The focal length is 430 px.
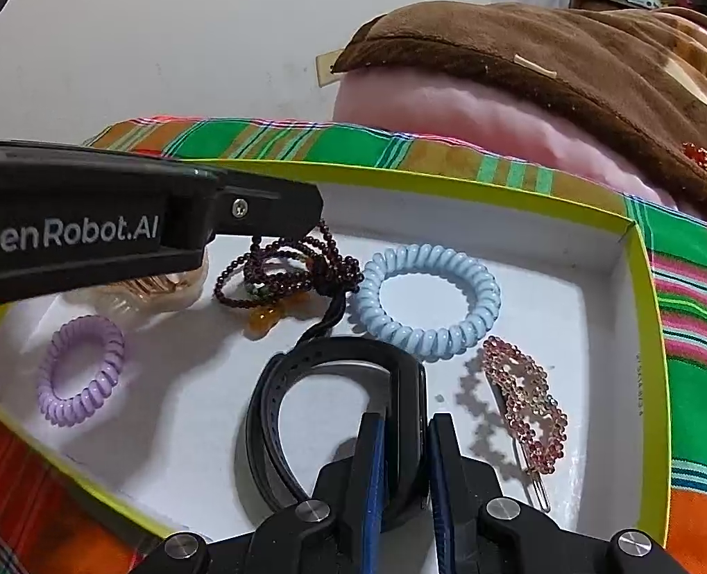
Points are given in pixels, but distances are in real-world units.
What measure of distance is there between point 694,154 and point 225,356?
40.9cm

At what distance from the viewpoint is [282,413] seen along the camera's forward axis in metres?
0.14

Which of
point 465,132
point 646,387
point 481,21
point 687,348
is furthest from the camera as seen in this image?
point 481,21

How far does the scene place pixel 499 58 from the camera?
31.3cm

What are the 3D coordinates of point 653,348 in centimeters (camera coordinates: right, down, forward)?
(9.2, 1.8, 10.7)

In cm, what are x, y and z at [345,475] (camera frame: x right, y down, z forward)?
(-0.2, 4.3, 9.1)

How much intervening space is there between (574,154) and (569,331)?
0.667ft

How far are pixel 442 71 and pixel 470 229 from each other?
24.0 centimetres

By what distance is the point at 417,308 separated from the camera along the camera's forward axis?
0.529 feet

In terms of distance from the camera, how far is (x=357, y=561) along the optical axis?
0.212 ft

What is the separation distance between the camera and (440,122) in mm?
342

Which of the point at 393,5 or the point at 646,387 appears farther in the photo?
the point at 393,5

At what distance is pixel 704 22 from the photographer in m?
0.85

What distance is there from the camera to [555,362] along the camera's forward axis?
5.47 inches

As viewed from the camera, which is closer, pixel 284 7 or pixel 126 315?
pixel 126 315

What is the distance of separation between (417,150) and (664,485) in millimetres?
208

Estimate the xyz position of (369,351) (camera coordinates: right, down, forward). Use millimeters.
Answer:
(5, 21, 139)

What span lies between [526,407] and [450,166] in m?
0.14

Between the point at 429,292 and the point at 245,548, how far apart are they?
0.12 meters

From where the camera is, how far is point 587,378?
133 mm

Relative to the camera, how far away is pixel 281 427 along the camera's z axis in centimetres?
13.6

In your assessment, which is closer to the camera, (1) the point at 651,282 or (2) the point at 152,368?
(1) the point at 651,282

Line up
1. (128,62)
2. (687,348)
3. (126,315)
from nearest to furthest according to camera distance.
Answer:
(687,348), (126,315), (128,62)
